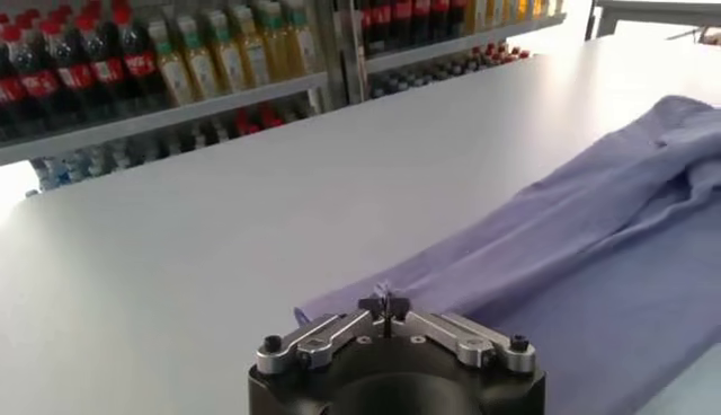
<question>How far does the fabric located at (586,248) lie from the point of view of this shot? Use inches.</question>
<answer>That's 11.4 in.</answer>
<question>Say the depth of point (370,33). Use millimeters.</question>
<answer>Looks like 1123 mm.</answer>
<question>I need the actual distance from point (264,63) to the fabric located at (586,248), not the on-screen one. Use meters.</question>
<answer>That's roughly 0.969 m.</answer>
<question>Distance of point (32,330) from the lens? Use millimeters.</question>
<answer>It's 303 mm away.</answer>
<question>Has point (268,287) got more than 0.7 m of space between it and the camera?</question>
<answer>no</answer>
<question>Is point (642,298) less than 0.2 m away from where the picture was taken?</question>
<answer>no</answer>
